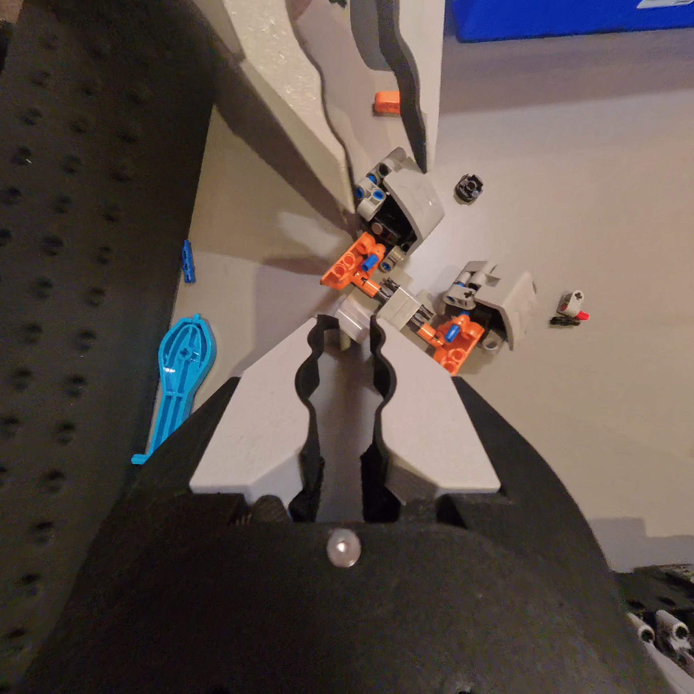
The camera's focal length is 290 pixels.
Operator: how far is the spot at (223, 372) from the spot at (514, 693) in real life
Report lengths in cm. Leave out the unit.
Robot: 15.8
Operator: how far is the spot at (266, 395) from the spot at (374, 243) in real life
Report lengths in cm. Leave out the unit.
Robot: 10.0
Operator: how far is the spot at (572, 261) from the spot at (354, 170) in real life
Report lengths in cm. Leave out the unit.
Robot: 15.0
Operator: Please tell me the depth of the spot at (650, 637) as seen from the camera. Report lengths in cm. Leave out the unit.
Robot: 12.5
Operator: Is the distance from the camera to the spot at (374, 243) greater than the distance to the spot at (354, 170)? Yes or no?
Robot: no
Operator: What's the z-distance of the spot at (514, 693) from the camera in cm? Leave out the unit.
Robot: 3.6
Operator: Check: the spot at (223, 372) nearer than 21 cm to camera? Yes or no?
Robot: yes
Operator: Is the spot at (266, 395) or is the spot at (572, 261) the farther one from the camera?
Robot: spot at (572, 261)
